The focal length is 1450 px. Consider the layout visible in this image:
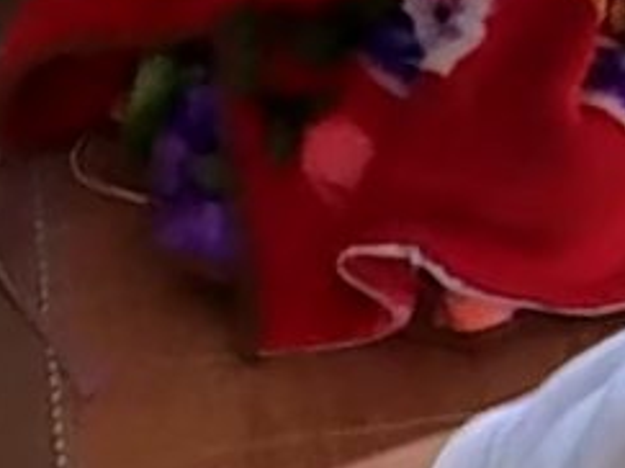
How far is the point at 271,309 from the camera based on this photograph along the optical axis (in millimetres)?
842

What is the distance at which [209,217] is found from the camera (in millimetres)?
844

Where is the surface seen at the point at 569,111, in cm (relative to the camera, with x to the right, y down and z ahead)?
(14.6, -6.9, 83.1)

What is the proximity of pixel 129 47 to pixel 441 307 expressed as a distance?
0.251 meters

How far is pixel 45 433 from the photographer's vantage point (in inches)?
32.61

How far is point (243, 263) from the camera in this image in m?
0.844

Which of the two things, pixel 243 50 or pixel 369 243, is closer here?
pixel 369 243

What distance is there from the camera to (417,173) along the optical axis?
0.794 metres

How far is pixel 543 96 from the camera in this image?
0.829m

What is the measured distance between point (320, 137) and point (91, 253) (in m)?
0.162

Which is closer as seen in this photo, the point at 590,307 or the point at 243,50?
the point at 590,307

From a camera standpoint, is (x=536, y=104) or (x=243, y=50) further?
(x=243, y=50)

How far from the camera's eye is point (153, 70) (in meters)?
0.904

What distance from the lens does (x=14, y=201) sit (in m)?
0.903

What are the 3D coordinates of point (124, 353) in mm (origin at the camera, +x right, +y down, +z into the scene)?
(-109, 70, 842)

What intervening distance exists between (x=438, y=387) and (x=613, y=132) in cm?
17.7

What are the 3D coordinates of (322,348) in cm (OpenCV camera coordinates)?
(0.6, 6.6, 83.9)

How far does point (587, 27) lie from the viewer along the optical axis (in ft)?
2.767

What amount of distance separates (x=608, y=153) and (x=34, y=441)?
1.205 feet

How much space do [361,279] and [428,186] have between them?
0.064m

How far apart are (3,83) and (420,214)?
0.279 meters
